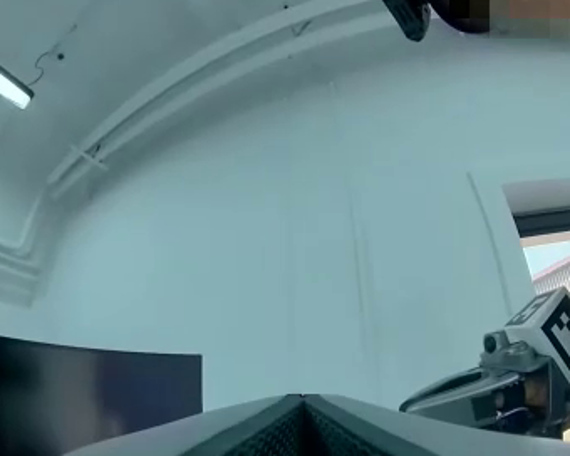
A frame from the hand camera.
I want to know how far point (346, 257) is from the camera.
Approximately 96.8 centimetres.

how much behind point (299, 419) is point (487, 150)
Roughly 82.5 centimetres.

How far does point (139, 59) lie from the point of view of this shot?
The camera is 176.7 centimetres from point (139, 59).

